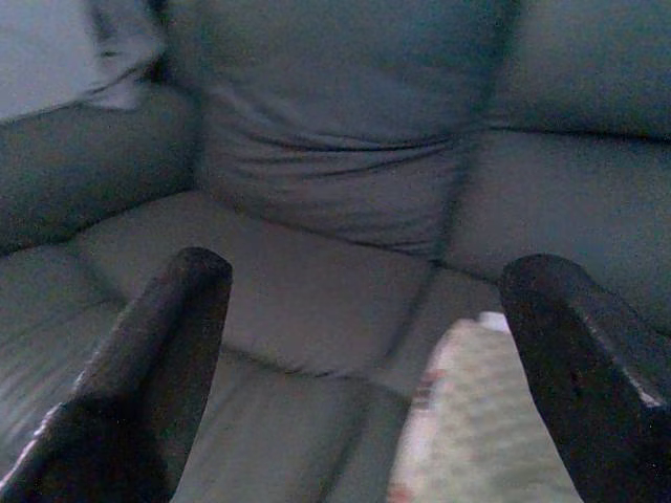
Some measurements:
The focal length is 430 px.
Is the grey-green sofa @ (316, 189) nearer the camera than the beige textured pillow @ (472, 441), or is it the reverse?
beige textured pillow
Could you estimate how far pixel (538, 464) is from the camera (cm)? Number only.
34.4
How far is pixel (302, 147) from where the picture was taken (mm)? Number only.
747
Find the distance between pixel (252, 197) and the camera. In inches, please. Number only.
31.5
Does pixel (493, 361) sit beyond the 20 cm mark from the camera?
Yep.
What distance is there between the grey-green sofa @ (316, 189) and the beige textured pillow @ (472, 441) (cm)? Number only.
49.9
